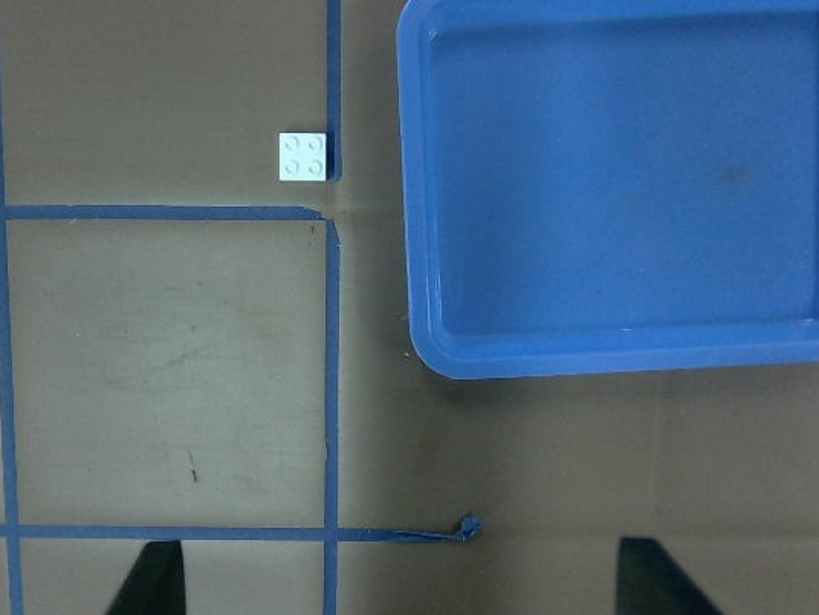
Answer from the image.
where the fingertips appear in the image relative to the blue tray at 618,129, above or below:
Below.
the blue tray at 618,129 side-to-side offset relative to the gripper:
17.7 cm to the right.
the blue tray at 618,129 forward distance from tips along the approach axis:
35.3 cm.
